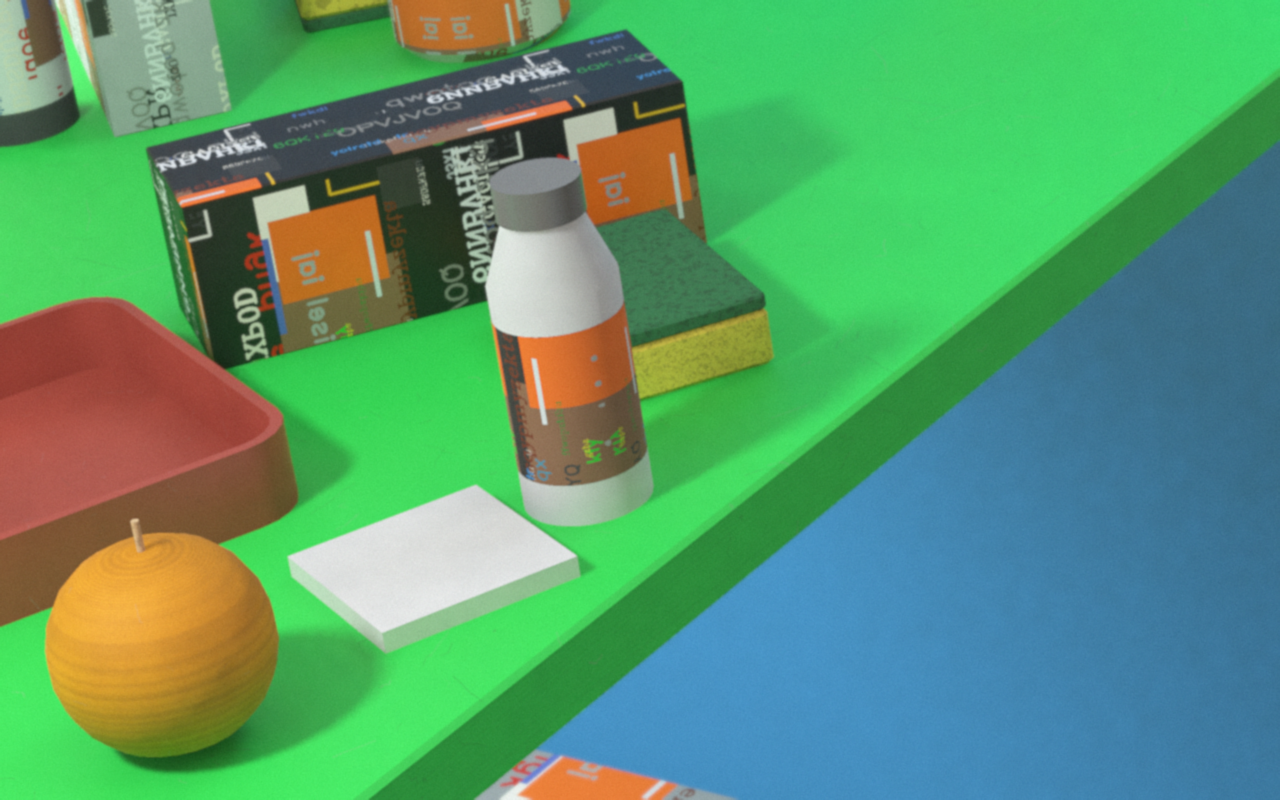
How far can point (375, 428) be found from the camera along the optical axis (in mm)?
1360

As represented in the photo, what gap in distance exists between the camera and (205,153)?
1.441 meters

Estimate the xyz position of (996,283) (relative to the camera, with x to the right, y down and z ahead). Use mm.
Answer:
(130, -42, 1396)

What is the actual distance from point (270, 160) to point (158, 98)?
0.845 feet

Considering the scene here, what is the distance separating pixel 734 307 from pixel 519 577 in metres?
0.168

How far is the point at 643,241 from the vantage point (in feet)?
4.620

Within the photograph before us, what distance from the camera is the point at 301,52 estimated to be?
173.7 centimetres

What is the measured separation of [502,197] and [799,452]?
14.4cm

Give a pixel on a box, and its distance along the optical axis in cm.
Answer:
[405,192], 142.1 cm

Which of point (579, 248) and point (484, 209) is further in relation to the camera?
point (484, 209)

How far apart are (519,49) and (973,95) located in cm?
22.8

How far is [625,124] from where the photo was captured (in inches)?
56.63

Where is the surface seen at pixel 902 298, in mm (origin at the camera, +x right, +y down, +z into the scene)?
(96, -37, 1396)

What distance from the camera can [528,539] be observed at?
4.093 ft

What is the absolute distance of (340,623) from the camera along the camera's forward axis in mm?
1230

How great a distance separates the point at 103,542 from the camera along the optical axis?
127.2 centimetres

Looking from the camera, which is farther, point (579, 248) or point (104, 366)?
point (104, 366)

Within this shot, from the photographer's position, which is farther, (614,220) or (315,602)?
(614,220)
